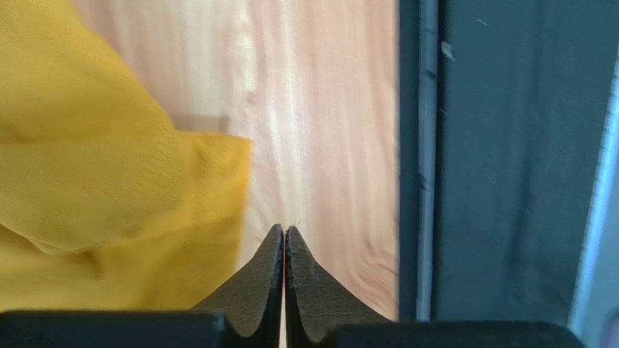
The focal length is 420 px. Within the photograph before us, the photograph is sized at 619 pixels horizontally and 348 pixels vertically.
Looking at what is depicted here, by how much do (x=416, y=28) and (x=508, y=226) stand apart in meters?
0.141

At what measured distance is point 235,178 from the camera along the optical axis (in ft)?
0.611

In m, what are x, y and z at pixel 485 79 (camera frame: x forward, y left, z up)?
(0.230, -0.093, 0.050)

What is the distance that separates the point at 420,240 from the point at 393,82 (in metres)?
0.097

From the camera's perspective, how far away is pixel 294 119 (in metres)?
0.201

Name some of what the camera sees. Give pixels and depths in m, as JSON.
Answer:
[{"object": "yellow shirt", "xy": [11, 141], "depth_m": 0.144}]

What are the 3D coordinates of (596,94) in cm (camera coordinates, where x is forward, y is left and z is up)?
(25.9, -16.9, 4.7)

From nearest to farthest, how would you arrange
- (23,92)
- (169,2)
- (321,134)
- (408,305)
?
(23,92)
(169,2)
(321,134)
(408,305)

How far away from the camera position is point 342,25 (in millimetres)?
195

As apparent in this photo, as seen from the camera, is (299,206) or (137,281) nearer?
(137,281)

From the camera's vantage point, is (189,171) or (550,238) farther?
(550,238)

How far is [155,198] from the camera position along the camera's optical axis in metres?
0.163

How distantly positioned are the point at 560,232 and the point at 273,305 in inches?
10.55

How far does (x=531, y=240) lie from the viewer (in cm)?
28.2

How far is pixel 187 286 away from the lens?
0.592 feet

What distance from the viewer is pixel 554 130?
0.844 ft

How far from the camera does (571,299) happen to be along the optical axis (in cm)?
31.6

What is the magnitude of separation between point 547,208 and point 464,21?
138mm
